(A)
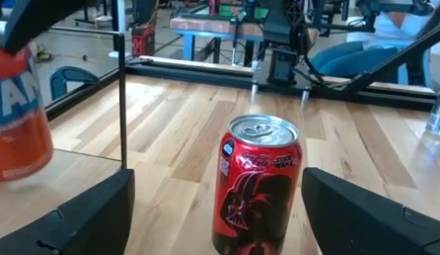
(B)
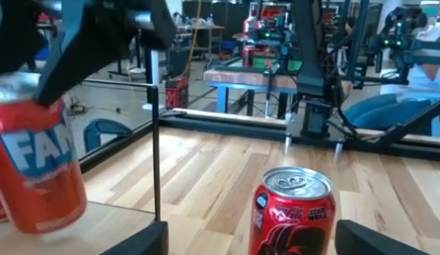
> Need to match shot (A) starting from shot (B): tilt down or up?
down
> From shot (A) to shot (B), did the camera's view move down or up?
up
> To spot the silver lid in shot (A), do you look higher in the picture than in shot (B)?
yes
